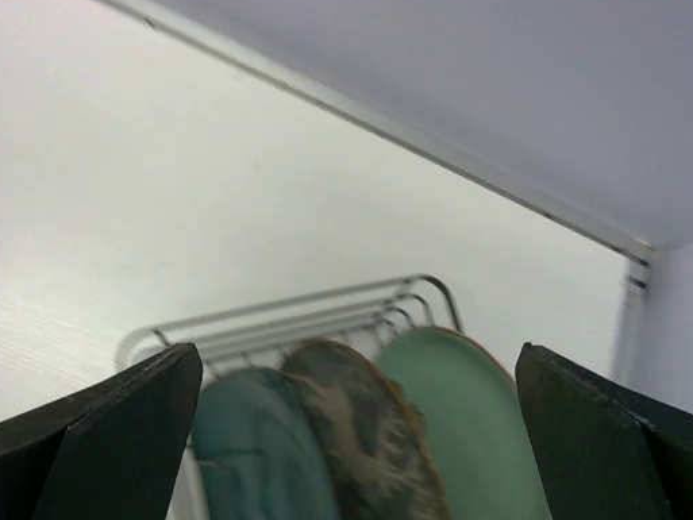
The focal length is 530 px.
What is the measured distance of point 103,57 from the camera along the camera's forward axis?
51.4 cm

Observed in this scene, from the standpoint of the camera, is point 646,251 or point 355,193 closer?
point 355,193

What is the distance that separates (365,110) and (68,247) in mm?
328

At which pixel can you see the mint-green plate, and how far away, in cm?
(474, 453), 36.9 cm

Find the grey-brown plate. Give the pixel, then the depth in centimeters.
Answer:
[373,466], 33.5 centimeters

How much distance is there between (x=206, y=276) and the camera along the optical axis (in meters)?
0.485

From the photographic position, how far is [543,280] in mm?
588

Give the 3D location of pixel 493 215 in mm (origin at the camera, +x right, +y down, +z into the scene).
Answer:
(164, -49, 592)

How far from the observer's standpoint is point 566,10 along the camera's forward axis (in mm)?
424

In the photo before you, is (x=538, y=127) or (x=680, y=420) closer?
(x=680, y=420)

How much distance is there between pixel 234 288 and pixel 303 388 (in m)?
0.147

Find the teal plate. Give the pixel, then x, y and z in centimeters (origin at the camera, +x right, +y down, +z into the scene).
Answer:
[260, 493], at (-6.1, 16.7, 37.2)

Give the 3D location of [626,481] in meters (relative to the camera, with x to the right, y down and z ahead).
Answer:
(0.047, 0.037, 0.086)

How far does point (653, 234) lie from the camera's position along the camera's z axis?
0.651 m

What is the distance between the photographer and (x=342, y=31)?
1.713 feet

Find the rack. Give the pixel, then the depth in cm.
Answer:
(291, 318), 49.6 cm

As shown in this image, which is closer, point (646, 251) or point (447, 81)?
point (447, 81)

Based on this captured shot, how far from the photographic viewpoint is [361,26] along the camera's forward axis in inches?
20.04

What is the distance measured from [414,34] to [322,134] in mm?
132

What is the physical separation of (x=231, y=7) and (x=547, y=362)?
1.724 ft

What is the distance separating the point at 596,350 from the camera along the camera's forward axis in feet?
1.913
